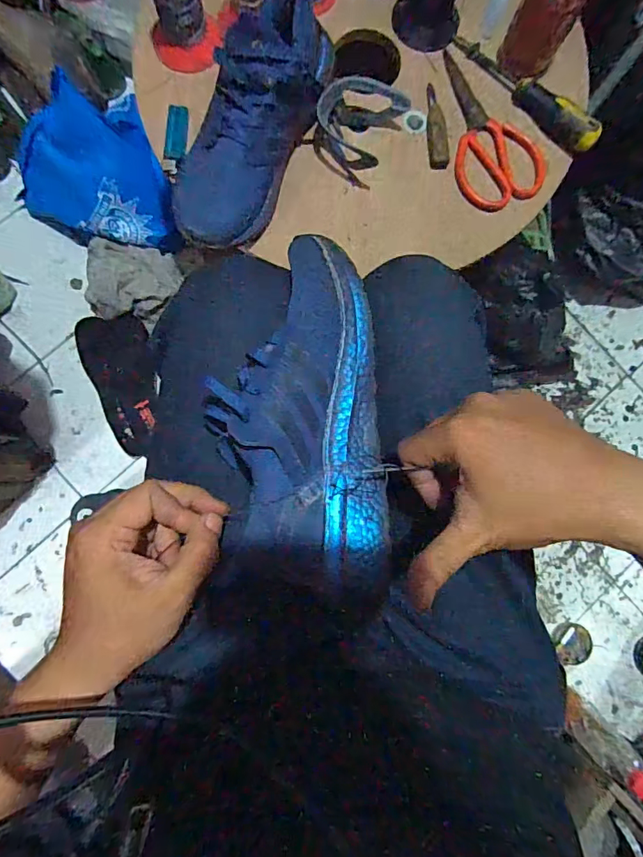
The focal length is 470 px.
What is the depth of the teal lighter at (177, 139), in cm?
53.5
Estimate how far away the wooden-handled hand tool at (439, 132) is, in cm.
55.2
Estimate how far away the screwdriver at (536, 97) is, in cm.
54.4
